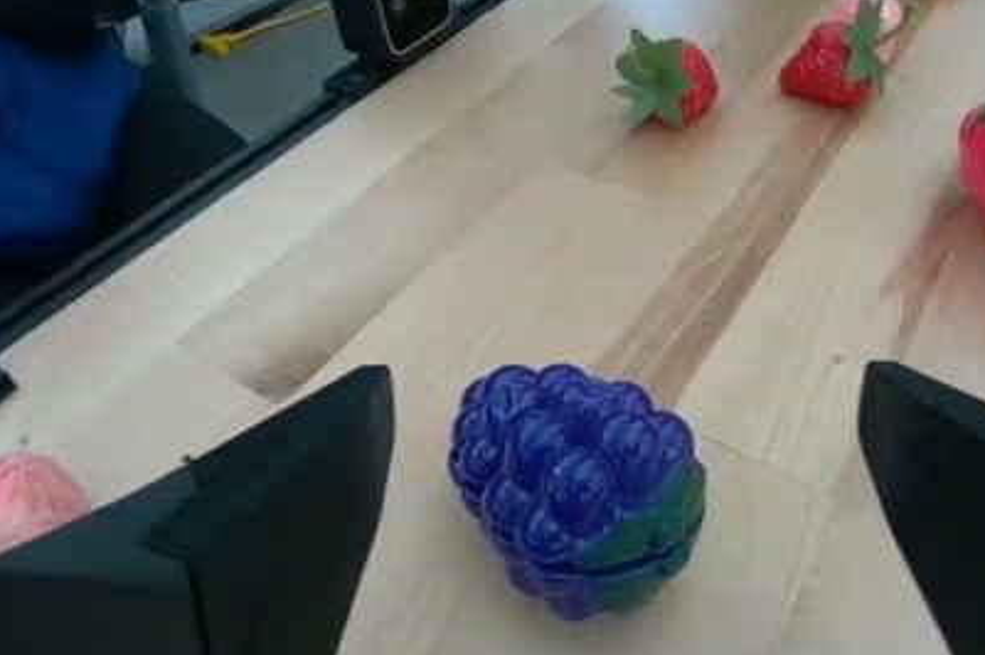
<question>From the camera's view, the space between the red strawberry @ (668, 72) and the pink ball @ (16, 501) lies on which side of the pink ball @ (16, 501), left or right?</question>
<answer>right</answer>
<question>If a tool sweeps the red strawberry @ (668, 72) leftward in the camera image, does the red strawberry @ (668, 72) get closer to the pink ball @ (16, 501)?</question>
<answer>yes</answer>
